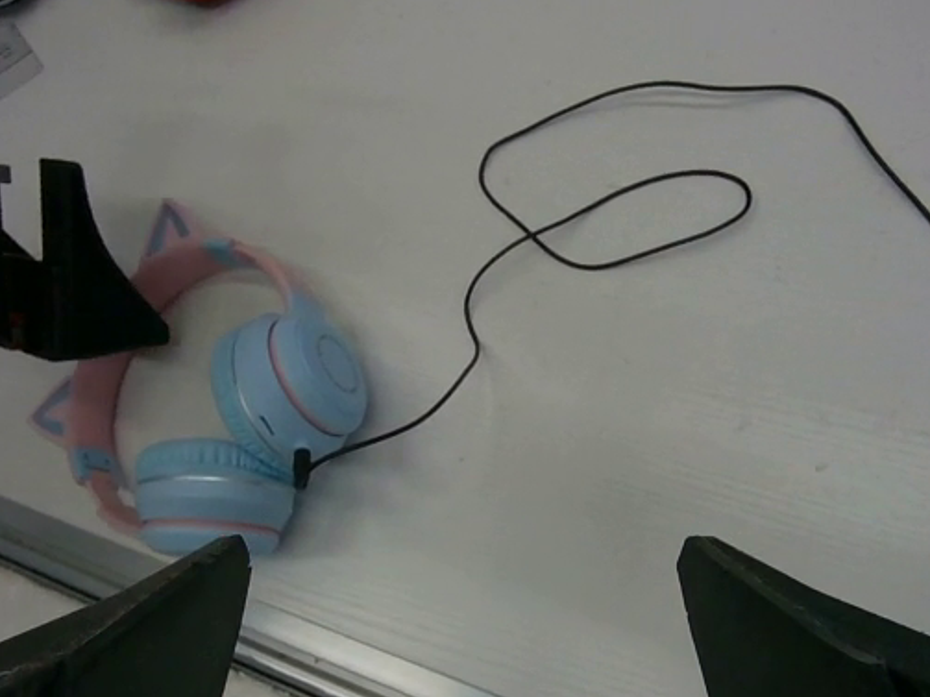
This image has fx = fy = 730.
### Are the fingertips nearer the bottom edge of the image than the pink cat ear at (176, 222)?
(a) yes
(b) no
a

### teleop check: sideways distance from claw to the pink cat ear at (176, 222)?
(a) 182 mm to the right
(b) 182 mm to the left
b

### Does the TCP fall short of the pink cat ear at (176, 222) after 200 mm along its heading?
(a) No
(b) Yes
b

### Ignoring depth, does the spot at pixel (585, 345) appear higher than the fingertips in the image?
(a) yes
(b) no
a

